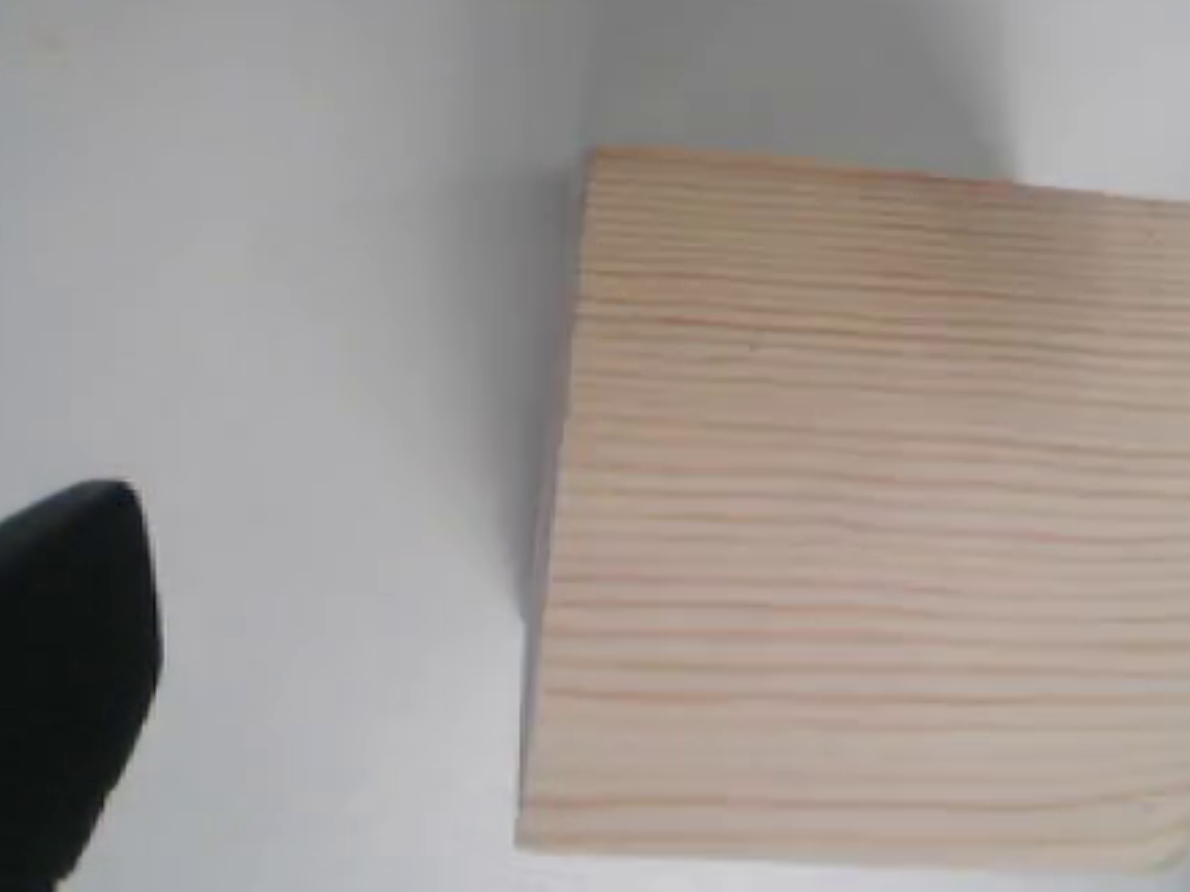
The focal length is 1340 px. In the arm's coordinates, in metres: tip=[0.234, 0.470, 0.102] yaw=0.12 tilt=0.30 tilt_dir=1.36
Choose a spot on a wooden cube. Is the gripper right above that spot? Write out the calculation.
Wooden cube: pixel (890, 523)
Where the gripper would land: (667, 561)
Gap right in the picture: about 0.025 m
Gap up in the picture: about 0.004 m
Picture right, in the arm's axes = (cos(yaw), sin(yaw)) = (cos(0.12), sin(0.12)) = (0.993, 0.120)
Picture up, in the arm's axes = (-sin(yaw), cos(yaw)) = (-0.120, 0.993)
Move = gap right * picture right + gap up * picture up = 0.025 * (0.993, 0.120) + 0.004 * (-0.120, 0.993) = (0.024, 0.007) m
Target = tip + move = (0.234, 0.470) + (0.024, 0.007) = (0.258, 0.477) m
Length of the move = sqrt(0.024^2 + 0.007^2) = 0.025 m
Lined up (within 0.02 m)? 0.025 >= 0.02, so no
